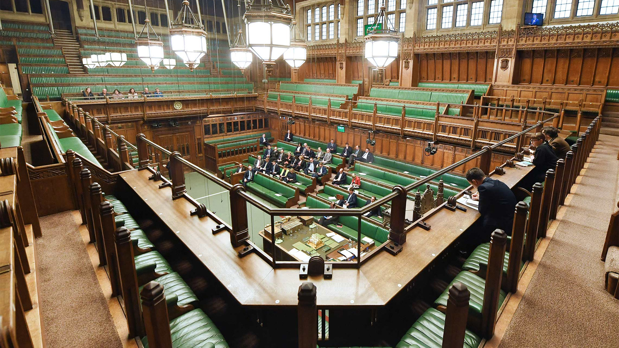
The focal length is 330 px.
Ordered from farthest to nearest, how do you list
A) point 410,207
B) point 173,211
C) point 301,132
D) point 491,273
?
point 301,132
point 410,207
point 173,211
point 491,273

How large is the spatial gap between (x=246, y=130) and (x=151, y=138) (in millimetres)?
4732

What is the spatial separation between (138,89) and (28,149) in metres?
10.7

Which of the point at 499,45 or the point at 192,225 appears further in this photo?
the point at 499,45

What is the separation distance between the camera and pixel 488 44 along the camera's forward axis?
12031mm

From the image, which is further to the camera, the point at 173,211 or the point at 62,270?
the point at 173,211

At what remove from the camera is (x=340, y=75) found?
56.0 ft

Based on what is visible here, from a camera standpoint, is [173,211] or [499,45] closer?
[173,211]

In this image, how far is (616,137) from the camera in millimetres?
8906

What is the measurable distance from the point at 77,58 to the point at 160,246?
53.8 feet

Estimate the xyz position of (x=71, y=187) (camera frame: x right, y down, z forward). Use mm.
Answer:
(-3309, 186, 4566)

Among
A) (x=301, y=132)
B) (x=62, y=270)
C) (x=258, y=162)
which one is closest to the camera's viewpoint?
(x=62, y=270)

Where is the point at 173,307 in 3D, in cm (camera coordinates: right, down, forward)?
(-112, 110, 270)

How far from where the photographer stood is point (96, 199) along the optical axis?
10.1 ft

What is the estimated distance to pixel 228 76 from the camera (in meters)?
19.5

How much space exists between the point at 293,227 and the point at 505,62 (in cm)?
1011

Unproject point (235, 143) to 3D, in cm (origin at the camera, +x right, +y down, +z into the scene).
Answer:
(-374, -153, 1652)

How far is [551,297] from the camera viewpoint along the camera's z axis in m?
2.62

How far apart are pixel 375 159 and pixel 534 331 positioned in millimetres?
10756

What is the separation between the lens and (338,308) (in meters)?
2.43

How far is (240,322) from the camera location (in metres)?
3.14

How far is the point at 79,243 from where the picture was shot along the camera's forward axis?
3779 mm

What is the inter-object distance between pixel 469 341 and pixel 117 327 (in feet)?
8.60
